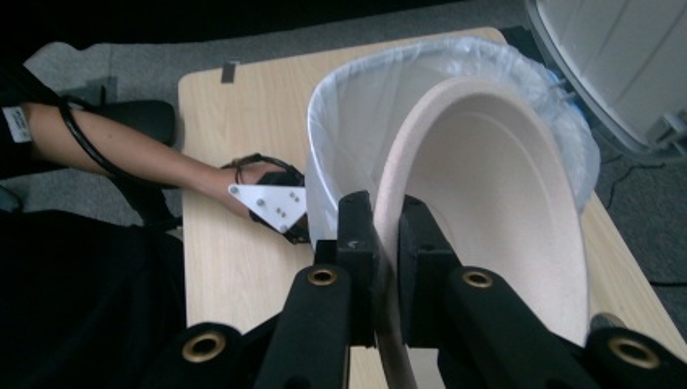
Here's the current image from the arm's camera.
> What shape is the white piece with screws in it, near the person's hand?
It is roughly triangular.
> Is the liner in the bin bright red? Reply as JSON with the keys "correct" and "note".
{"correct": false, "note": "The liner in the bin is not bright red; it is a translucent whitish plastic."}
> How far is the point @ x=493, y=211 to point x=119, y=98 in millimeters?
1618 mm.
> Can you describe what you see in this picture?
My black gripper is holding a pale bowl over a lined bin on a light wooden table, while a person's arm with a device strapped to the hand reaches in from the left.
